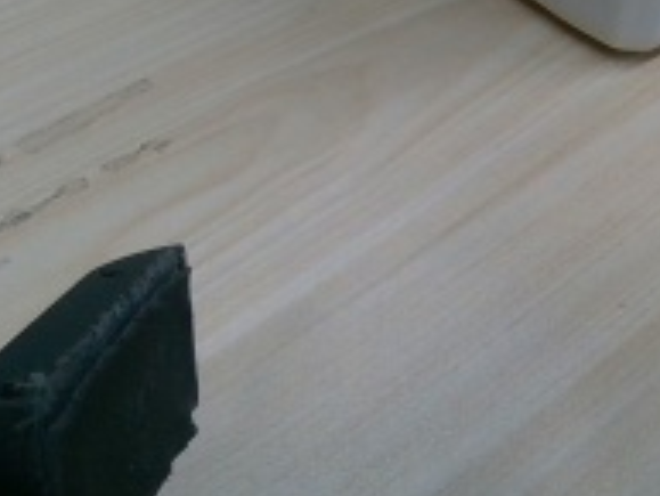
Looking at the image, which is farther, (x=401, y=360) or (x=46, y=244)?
(x=46, y=244)

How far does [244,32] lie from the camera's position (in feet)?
0.742

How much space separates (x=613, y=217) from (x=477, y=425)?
0.062 meters

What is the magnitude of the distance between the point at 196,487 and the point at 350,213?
71 mm

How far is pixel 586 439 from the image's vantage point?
14.1 centimetres

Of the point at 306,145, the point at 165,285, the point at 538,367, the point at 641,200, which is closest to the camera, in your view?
the point at 165,285

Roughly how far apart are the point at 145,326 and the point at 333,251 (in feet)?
0.294

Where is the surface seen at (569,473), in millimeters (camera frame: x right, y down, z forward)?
(46, 43, 138)

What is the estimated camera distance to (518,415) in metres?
0.146

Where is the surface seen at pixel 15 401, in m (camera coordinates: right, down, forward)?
(-0.028, 0.014, 0.070)

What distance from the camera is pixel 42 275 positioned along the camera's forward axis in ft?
0.602

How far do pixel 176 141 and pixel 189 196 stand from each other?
0.066ft

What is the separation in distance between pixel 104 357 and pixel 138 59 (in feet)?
0.536

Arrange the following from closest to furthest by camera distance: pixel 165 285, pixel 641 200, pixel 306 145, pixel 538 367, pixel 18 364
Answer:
pixel 18 364, pixel 165 285, pixel 538 367, pixel 641 200, pixel 306 145

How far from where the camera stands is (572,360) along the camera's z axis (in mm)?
151

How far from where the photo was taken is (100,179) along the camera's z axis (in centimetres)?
19.9

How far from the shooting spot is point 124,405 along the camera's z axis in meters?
0.084

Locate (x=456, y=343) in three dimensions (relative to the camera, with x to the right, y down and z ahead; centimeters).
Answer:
(2.7, 2.0, 15.7)

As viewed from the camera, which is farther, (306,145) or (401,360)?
(306,145)

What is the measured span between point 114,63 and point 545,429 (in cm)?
16.1

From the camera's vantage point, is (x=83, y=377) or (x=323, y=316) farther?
(x=323, y=316)

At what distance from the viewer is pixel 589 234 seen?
16.8 centimetres

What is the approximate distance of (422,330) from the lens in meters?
0.160
